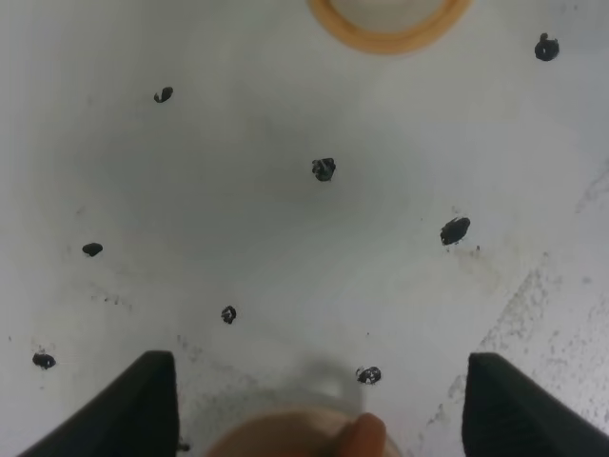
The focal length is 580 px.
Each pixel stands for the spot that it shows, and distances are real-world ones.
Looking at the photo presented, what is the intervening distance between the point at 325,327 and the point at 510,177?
0.103 meters

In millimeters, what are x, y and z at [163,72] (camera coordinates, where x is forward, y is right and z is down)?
(274, -65, -72)

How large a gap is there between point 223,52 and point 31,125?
10.2 centimetres

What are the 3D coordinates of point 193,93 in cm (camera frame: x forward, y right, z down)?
(27.1, -5.1, -6.1)

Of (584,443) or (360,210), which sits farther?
(360,210)

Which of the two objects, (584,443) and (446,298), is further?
(446,298)

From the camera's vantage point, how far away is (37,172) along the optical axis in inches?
11.27

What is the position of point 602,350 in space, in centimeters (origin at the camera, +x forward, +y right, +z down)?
(24.2, 12.4, 5.2)

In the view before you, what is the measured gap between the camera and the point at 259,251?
26.7 centimetres

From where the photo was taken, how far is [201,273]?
27.2 cm

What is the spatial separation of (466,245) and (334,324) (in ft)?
0.222

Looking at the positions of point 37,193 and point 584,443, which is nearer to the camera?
point 584,443

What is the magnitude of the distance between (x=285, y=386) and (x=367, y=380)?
38 mm

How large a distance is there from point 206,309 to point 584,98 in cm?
18.8

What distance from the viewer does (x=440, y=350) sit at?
25.3 cm

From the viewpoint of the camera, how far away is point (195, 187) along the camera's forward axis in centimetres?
27.2

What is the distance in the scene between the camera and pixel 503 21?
247 millimetres

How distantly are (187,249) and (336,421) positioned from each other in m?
0.103

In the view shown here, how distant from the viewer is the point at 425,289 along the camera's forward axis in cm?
25.4

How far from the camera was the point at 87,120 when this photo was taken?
0.922 feet

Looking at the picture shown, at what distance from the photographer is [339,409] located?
262 millimetres
